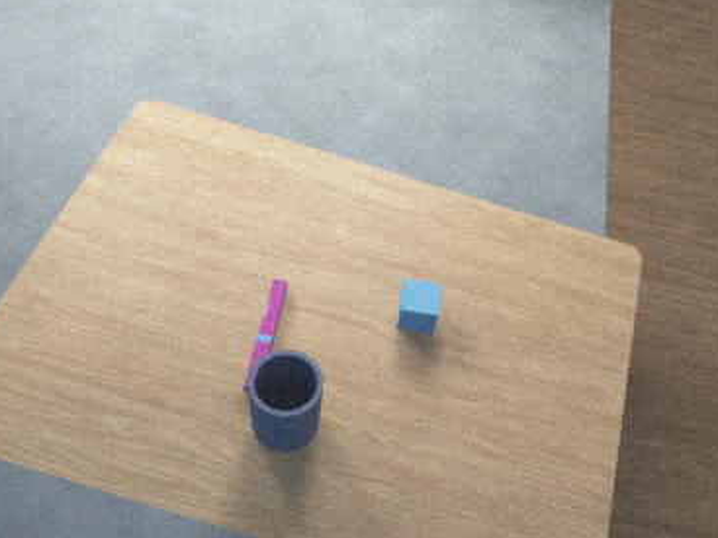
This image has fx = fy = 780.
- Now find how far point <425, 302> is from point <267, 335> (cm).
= 14.8
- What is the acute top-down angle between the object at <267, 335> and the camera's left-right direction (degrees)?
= 80
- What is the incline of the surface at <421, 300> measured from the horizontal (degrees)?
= 0
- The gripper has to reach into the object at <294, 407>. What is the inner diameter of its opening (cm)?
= 4.9
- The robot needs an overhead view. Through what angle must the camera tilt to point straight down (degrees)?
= 35
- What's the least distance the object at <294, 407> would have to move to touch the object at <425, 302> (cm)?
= 11.0
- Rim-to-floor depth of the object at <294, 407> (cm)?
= 7.1
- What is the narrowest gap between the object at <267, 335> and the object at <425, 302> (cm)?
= 10.9
